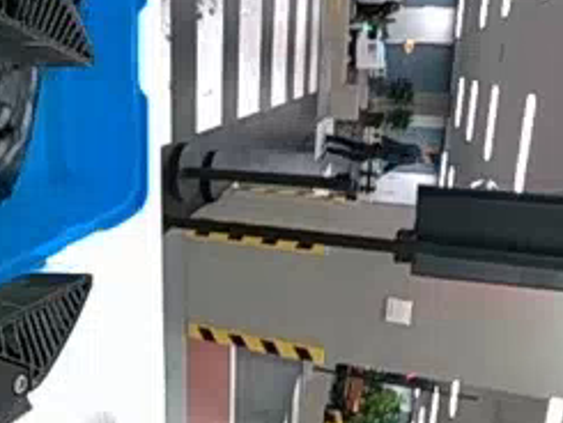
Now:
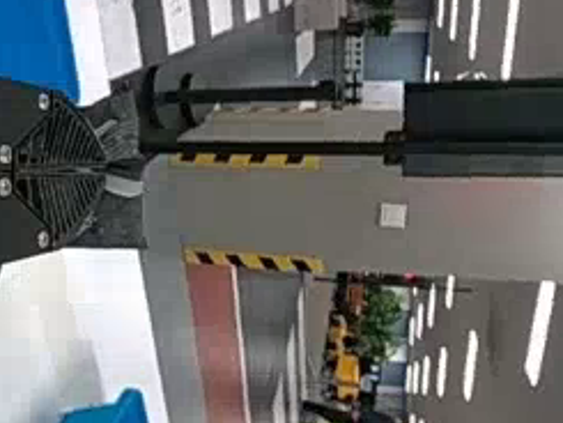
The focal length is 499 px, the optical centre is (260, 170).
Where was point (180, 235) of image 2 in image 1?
[185, 308]
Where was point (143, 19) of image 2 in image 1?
[177, 99]
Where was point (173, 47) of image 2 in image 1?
[201, 126]
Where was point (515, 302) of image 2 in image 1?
[522, 417]
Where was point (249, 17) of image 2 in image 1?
[274, 102]
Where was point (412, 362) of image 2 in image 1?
out of view
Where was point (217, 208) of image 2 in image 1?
[225, 285]
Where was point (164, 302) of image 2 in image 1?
hidden
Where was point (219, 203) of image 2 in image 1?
[228, 280]
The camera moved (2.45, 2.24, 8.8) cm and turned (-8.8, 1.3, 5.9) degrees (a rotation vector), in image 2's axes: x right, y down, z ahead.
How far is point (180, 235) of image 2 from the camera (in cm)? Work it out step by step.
Match in image 1: (185, 308)
Lens distortion: small
Without the rotation = (185, 308) rotated by (8.8, -1.3, -5.9) degrees = (186, 236)
Shift in x = 186 − 180 = 6 px, too small to triangulate
Depth by eye ≈ 283.9 cm
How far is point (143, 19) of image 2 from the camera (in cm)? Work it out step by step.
Match in image 1: (177, 99)
Lens distortion: small
Without the rotation = (177, 99) rotated by (8.8, -1.3, -5.9) degrees = (151, 28)
Shift in y = 28 − 19 = 9 px, too small to triangulate
Depth by eye ≈ 236.1 cm
